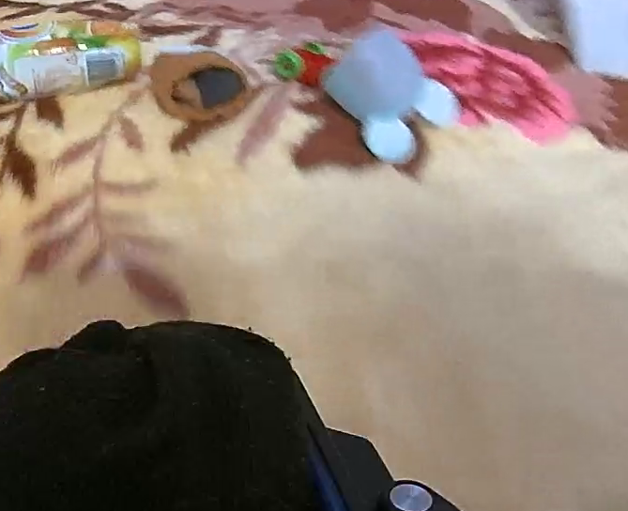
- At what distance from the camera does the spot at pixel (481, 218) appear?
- 12.5 inches
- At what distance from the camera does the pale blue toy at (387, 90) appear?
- 14.0 inches
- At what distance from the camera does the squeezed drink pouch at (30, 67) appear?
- 12.1 inches
